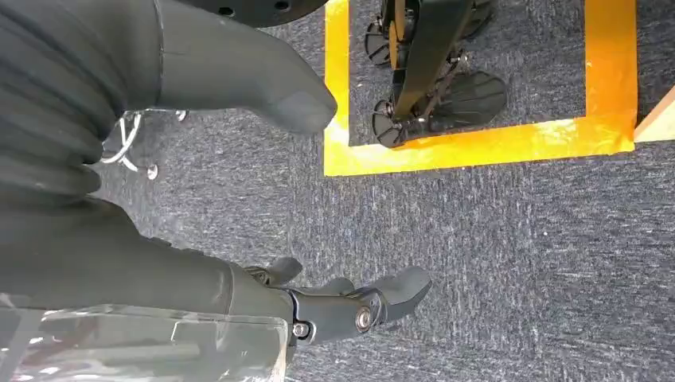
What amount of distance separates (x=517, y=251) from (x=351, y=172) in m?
0.35

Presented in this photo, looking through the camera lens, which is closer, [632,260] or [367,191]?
[632,260]

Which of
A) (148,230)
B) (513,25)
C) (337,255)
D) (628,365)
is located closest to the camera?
(628,365)

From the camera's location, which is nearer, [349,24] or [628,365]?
[628,365]

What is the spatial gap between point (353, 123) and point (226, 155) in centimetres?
38.6

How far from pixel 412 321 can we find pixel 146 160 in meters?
0.97

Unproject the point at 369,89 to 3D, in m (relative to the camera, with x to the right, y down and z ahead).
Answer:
(0.067, -0.221, 0.729)

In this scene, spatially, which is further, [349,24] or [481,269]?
[349,24]

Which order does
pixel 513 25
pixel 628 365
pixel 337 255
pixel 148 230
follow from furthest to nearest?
pixel 148 230 → pixel 337 255 → pixel 513 25 → pixel 628 365

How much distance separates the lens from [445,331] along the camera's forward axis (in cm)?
60.8

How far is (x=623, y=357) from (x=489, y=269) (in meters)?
0.21

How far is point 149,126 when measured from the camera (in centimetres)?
112.8

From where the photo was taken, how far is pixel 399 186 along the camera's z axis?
2.219 feet

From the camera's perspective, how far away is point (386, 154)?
27.46 inches

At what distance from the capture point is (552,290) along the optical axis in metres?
0.53

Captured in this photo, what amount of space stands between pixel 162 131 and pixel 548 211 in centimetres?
106.5

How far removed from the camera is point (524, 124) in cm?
57.5

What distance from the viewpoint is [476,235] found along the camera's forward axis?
59.7 cm

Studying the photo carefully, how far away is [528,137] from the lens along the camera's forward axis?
1.870 ft

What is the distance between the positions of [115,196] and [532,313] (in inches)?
50.36

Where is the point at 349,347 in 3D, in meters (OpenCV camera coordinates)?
(0.024, 0.312, 0.698)

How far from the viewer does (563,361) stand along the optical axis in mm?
517

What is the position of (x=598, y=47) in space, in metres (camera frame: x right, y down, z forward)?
(0.407, -0.229, 0.532)
